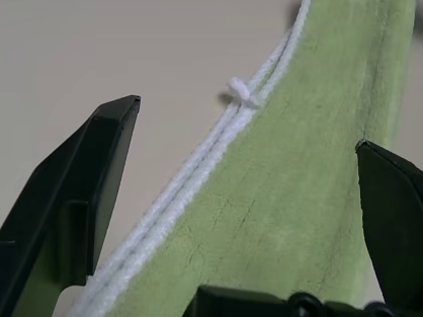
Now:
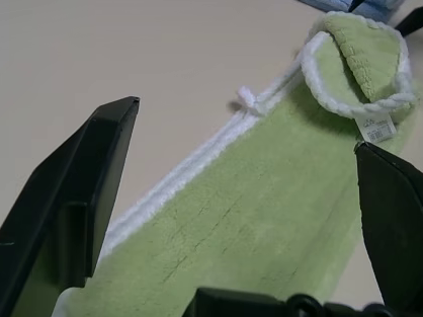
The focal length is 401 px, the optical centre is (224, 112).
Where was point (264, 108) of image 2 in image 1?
[260, 99]
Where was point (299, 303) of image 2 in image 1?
on the gripper
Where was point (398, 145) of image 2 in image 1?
[392, 124]
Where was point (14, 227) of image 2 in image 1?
on the gripper
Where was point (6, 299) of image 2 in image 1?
on the gripper
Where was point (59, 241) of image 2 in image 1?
on the gripper
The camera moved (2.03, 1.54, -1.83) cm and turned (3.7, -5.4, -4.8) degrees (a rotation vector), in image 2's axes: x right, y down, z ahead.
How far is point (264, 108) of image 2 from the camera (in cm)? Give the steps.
Match in image 1: (260, 99)
Lens distortion: small
With the camera's turn undone = (260, 99) rotated by (-3.7, 5.4, 4.8) degrees = (298, 130)
Parallax in x = 298 - 264 = 34 px
Pixels from centre = 298 - 224 = 74 px
Depth = (focal length · move right - pixels from centre · move ahead) / parallax = (401 · 2.03 - 74 · (-1.83)) / 34 = (814.03 - (-135.42)) / 34 = 949.45 / 34 = 27.9 cm
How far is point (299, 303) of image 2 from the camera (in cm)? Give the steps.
Match in image 1: it moves with the camera, so can't triangulate
Depth by eye ≈ 6.1 cm
